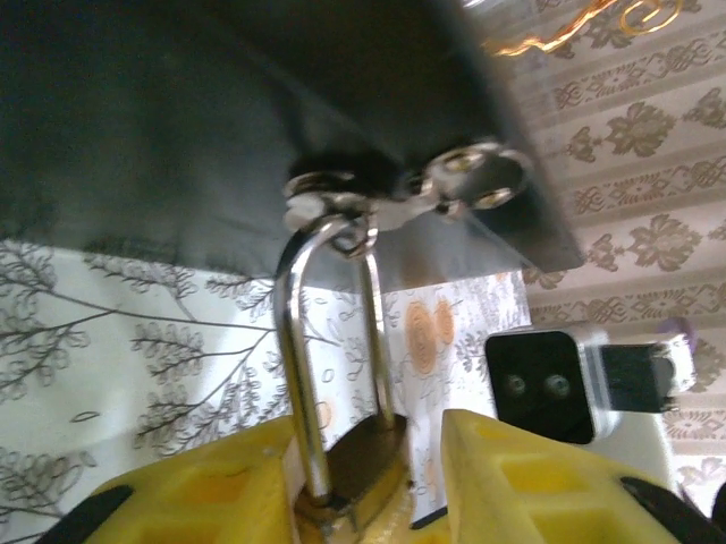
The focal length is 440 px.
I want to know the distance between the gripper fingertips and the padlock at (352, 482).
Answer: Approx. 0.7 inches.
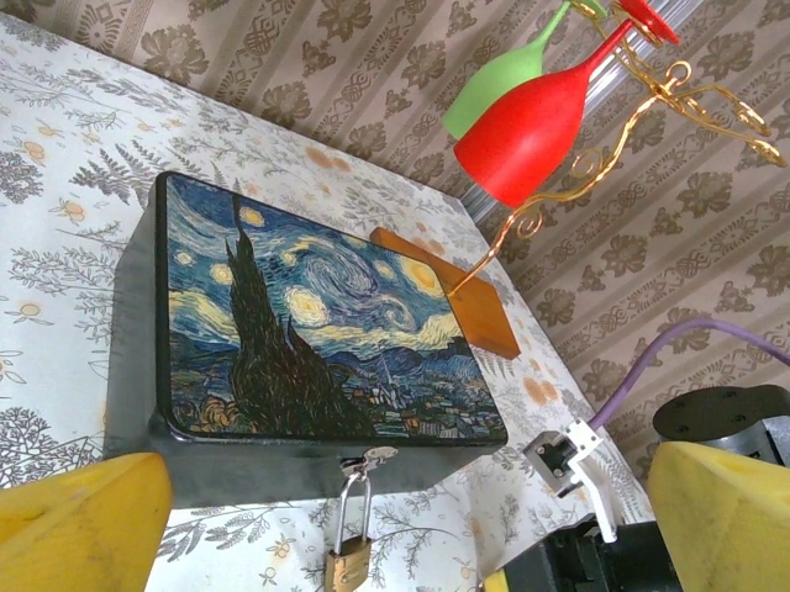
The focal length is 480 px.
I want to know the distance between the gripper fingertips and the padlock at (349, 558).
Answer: Approx. 8.6 inches.
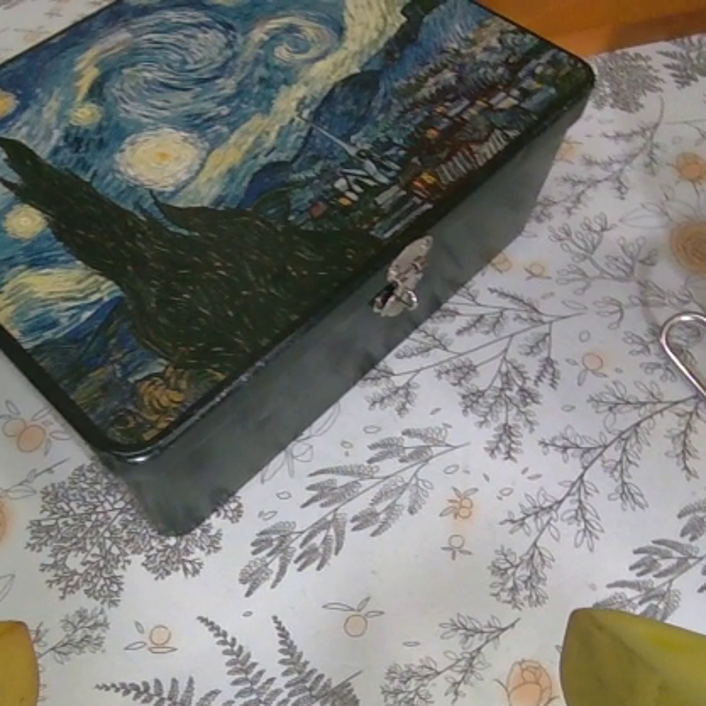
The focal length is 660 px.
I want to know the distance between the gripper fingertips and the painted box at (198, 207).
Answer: Approx. 6.8 inches.
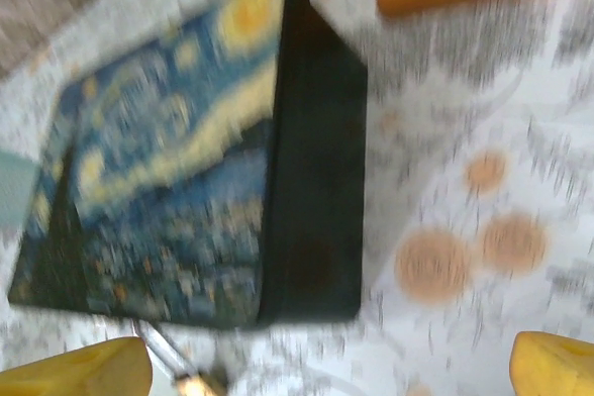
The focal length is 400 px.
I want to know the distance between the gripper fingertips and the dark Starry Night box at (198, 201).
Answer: Approx. 4.5 inches.
